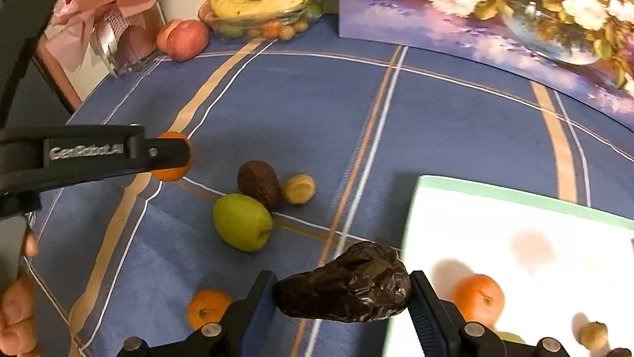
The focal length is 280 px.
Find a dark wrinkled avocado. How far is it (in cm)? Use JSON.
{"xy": [364, 285], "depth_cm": 9.3}
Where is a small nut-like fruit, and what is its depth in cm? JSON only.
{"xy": [299, 189], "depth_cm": 21.2}
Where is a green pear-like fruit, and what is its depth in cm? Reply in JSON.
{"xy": [244, 221], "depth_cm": 18.7}
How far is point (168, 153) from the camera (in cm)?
13.7
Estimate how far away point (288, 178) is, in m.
0.24
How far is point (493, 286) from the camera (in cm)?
15.0
